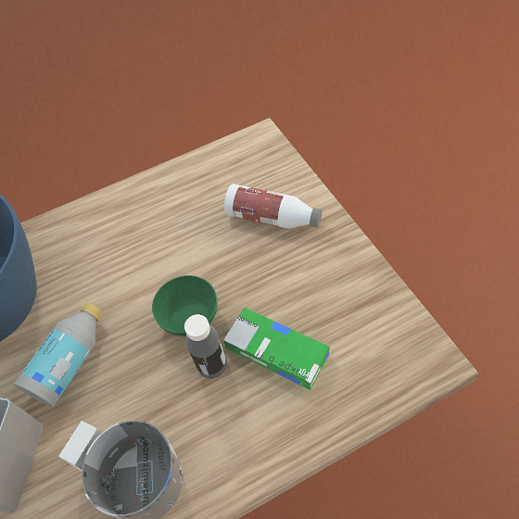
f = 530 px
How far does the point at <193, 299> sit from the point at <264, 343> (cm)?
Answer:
14.1
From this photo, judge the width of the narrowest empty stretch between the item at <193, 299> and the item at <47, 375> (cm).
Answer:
8.0
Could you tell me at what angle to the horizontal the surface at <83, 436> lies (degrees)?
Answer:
1
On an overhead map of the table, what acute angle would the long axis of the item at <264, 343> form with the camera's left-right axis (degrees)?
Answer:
29
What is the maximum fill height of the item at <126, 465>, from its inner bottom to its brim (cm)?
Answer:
8.1
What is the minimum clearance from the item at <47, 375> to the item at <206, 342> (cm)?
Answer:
14.8
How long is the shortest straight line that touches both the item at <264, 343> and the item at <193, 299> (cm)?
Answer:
2.9
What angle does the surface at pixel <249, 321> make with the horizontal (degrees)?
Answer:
0
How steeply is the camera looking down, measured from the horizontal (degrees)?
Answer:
56
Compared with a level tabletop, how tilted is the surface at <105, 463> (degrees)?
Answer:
86
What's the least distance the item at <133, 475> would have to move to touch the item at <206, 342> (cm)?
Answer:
10.0
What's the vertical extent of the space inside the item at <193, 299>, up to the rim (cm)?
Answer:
3.8
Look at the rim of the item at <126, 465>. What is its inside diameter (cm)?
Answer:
10.2
